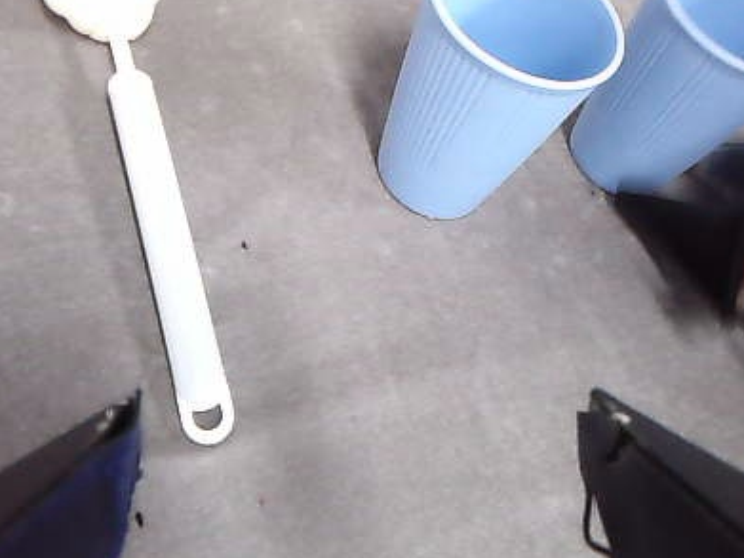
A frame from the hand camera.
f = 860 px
1. Follow the gripper's pointing line: does it get within 5 centimeters of the brush at (149, 199)? Write 1 for yes and 0 for no.
0
2. How do I reposition the tool tip sideways and up or down so it's aimed at the cup at (695, 67)? Measure in centimetres.
right: 14.2 centimeters / up: 1.5 centimeters
3. How far is the cup at (695, 67) beyond where the jaws currently end, along the gripper axis? Measure in centimetres.
25.8 centimeters
4. Would a 10 centimeters advance of the TCP along its approach vector fall short of the brush at (149, 199)? Write 1 for yes and 0 for no.
1
